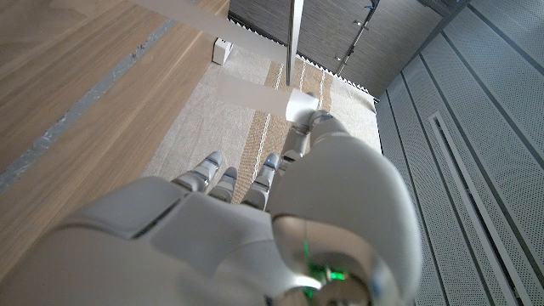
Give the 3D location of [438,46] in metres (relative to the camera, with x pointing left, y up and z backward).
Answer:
(-1.489, 0.960, -1.735)

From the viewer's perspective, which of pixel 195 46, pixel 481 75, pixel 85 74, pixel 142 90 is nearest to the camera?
pixel 85 74

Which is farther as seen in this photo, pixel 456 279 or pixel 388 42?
pixel 388 42

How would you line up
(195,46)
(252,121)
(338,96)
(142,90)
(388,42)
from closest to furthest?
(142,90)
(195,46)
(252,121)
(338,96)
(388,42)

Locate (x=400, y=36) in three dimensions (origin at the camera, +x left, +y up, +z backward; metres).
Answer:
(-1.212, 1.106, -1.834)

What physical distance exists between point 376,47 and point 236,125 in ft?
6.366

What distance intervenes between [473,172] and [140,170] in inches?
65.71

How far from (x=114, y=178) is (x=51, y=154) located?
6.28 inches

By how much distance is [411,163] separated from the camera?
1.568m

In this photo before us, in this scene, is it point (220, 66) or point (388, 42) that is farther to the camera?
point (388, 42)

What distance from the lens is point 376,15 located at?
1741 millimetres

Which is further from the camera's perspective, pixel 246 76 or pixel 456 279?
pixel 456 279

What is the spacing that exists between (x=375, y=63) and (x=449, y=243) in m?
1.662

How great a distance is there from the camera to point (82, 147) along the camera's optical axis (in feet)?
0.875

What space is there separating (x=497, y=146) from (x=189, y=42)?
5.273 feet

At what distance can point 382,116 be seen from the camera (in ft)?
7.057

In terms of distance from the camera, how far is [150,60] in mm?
358

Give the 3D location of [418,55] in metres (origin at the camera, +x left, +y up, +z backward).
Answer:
(-1.464, 0.984, -1.940)

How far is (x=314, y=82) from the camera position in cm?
95.0

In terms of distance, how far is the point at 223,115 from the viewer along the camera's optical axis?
0.661m

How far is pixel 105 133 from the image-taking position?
302 millimetres

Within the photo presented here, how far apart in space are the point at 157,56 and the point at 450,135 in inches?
69.76

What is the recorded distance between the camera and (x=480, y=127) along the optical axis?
1188 millimetres
